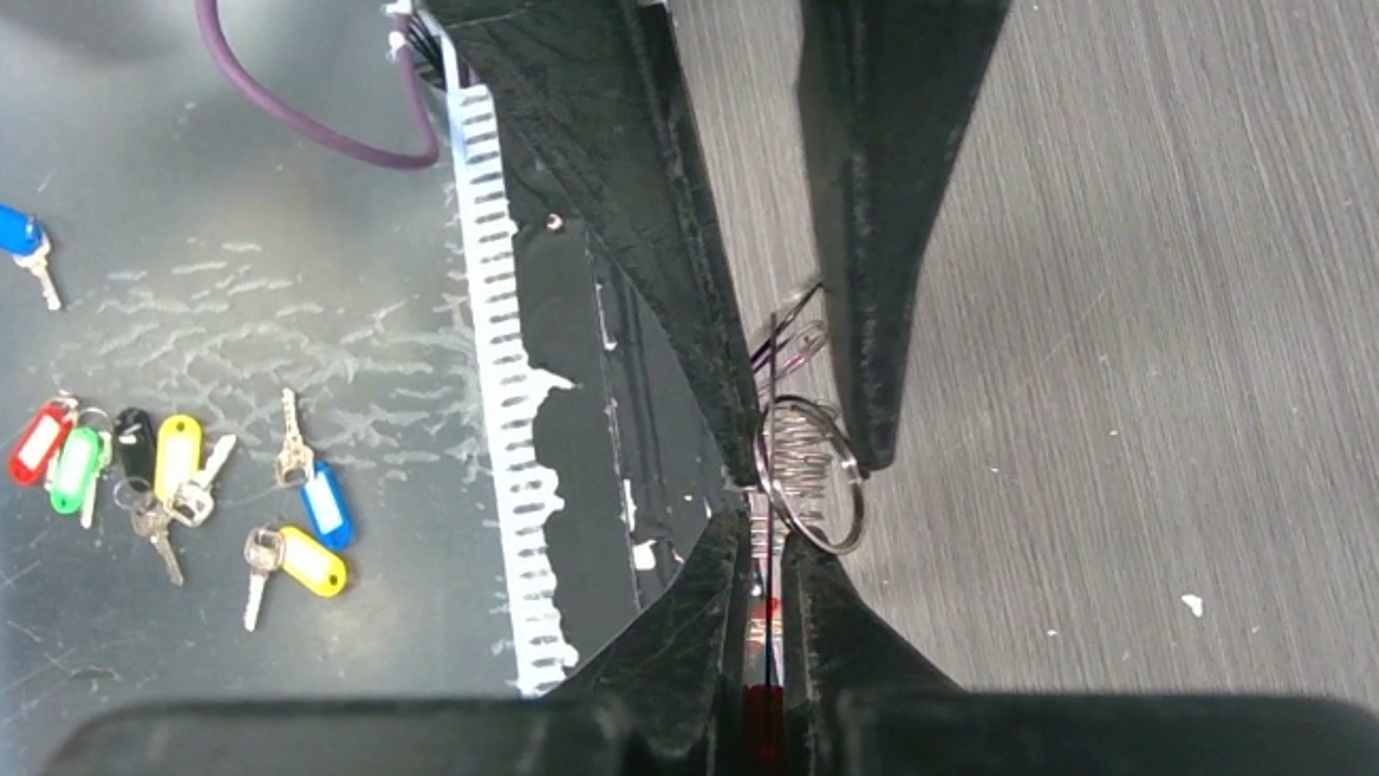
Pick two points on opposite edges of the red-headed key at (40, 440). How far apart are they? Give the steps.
True size ≈ 5.4 cm
Edges: (17, 480), (66, 398)
Size in pixels = sqrt((66 - 17)^2 + (480 - 398)^2) = 96 px
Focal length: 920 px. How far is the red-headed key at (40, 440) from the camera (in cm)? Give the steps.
Distance from the camera = focal length * true size / size in pixels = 920 * 5.4 / 96 = 51.8 cm
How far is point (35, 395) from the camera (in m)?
0.51
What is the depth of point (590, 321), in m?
0.46
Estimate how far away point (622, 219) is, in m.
0.10
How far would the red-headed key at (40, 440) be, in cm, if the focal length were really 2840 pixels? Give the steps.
Distance from the camera = focal length * true size / size in pixels = 2840 * 5.4 / 96 = 159.8 cm
